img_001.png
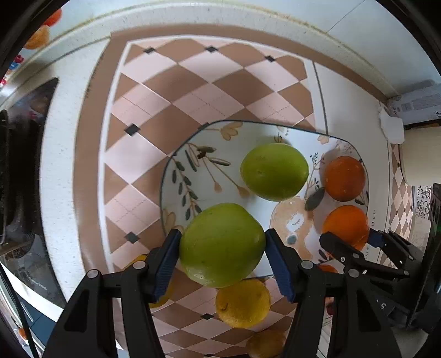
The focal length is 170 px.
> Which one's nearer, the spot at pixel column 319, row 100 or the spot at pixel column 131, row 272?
The spot at pixel column 131, row 272.
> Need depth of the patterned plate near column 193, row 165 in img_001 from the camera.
Approx. 15.8 centimeters.
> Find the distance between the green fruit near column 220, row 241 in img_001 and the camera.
Approx. 9.6 centimeters.
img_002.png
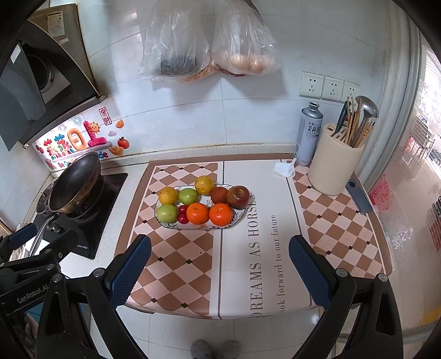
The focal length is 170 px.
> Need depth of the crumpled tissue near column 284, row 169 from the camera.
Approx. 59.1 centimeters.
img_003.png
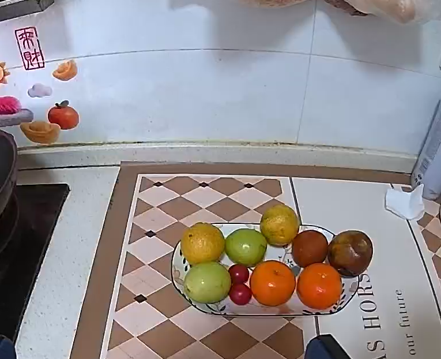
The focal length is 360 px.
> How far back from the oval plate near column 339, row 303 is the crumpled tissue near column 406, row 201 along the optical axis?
Approx. 18.1 centimeters.
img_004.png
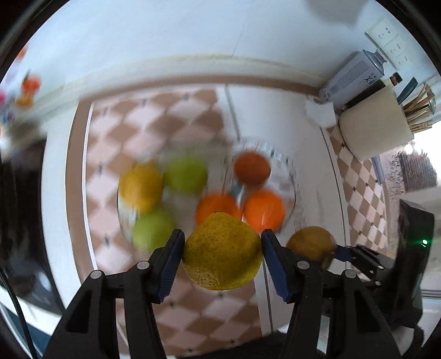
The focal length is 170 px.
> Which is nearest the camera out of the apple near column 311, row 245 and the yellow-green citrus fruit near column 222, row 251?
The yellow-green citrus fruit.
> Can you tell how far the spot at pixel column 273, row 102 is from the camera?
Approx. 33.0 centimeters.
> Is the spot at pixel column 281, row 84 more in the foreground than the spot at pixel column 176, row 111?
No.
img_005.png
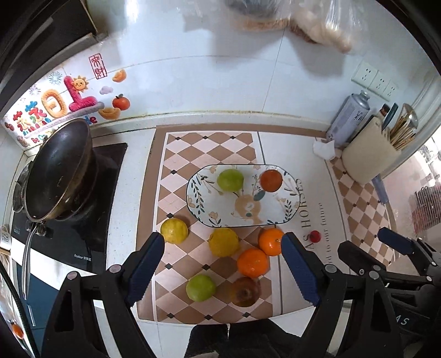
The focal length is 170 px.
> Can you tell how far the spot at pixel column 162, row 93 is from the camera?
Approx. 41.1 centimeters.
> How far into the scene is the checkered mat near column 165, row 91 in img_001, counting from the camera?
Approx. 16.4 centimeters.
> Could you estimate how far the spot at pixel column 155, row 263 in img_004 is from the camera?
Approx. 7.9 centimeters.
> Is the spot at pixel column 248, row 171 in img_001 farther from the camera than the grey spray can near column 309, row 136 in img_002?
No.
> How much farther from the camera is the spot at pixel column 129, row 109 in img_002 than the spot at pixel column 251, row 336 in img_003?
9.2 centimeters.
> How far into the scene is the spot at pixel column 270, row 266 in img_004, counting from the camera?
Approx. 9.3 centimeters.
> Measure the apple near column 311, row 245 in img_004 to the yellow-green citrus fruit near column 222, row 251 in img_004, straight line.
Approx. 11.7 centimeters.
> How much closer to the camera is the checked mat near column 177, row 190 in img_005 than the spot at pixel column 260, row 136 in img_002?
21.0 centimeters.
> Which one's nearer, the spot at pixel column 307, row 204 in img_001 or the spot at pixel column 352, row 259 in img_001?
The spot at pixel column 352, row 259 in img_001.
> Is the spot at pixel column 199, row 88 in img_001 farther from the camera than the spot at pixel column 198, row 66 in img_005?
No.
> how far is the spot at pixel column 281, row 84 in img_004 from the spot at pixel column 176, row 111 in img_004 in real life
Approx. 26.6 centimeters.
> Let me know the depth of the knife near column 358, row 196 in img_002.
Approx. 47.6 centimeters.
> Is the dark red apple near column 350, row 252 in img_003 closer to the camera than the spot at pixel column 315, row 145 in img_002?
Yes.
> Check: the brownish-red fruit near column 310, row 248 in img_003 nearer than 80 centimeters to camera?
Yes.
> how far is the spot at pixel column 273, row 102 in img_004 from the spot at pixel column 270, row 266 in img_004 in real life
Approx. 34.6 centimeters.
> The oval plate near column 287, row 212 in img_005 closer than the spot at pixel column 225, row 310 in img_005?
No.
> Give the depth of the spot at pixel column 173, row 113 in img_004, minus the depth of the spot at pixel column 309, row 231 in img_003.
-23.0 centimeters.
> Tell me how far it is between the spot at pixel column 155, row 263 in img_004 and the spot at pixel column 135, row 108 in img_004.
Approx. 29.5 centimeters.
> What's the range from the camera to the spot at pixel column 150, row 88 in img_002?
Approx. 47.7 centimeters.
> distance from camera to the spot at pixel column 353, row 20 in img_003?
Approx. 52.2 centimeters.
